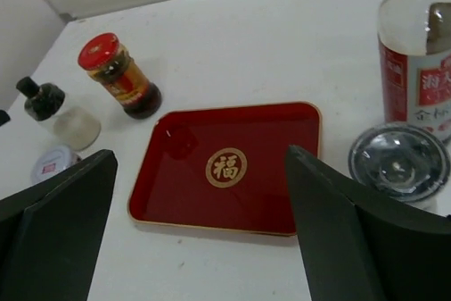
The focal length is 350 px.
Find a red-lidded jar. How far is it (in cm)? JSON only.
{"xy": [105, 58], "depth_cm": 47.0}
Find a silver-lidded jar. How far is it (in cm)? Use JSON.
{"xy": [397, 158], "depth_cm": 23.5}
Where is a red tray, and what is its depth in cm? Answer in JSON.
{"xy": [212, 173], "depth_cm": 44.7}
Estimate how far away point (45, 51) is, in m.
0.936
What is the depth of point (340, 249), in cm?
8.5
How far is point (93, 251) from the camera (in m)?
0.121
